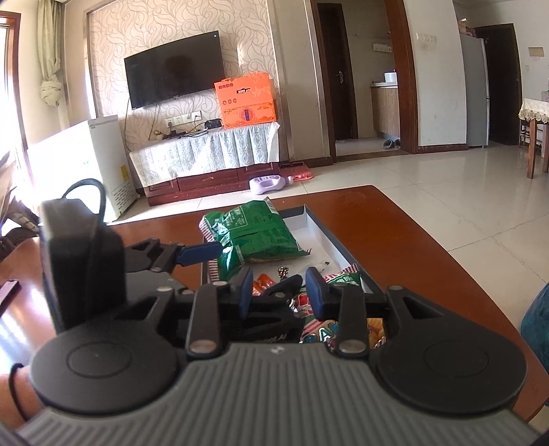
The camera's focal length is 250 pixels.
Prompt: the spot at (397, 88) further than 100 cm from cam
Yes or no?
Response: Yes

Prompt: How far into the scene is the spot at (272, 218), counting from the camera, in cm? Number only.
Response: 34.8

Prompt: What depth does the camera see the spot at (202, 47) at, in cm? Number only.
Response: 185.2

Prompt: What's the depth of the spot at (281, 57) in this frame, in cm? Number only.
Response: 200.5

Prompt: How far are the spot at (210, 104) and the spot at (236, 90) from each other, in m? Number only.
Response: 0.550

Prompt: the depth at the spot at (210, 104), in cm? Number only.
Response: 215.8

